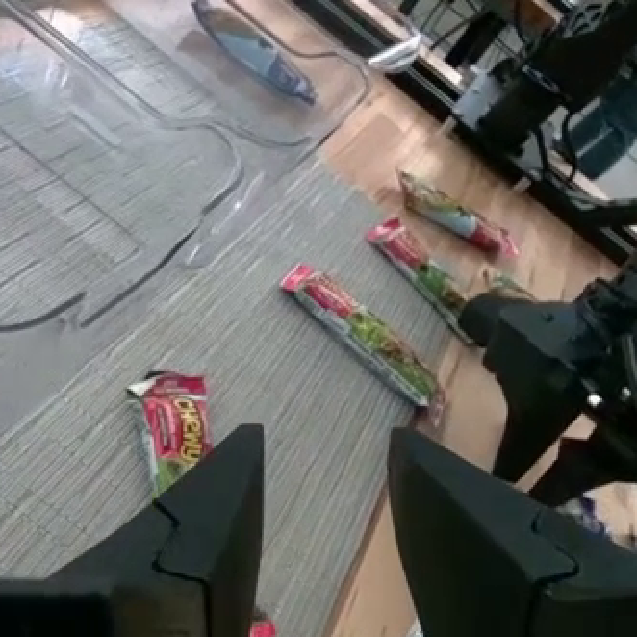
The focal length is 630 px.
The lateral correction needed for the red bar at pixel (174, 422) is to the left.
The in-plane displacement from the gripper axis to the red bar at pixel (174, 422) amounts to 6.2 cm left and 7.9 cm down.
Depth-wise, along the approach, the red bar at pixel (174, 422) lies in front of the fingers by 17.5 cm.
